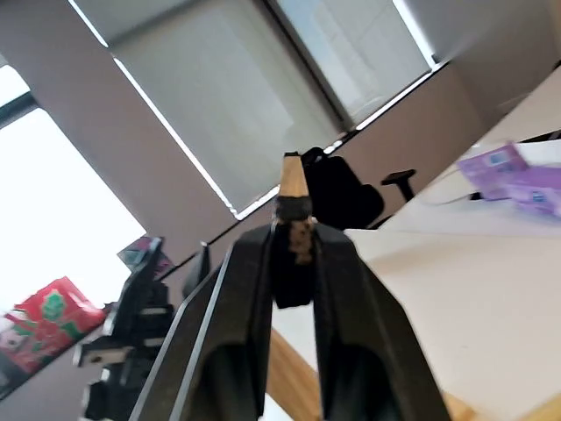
depth reading for the point at (266, 227): 0.089 m
the point at (77, 144) depth estimate: 1.509 m
spatial distance the point at (266, 227) to the point at (408, 248): 0.607 m
farther from camera (the point at (330, 267) vs the point at (207, 161)): the point at (207, 161)
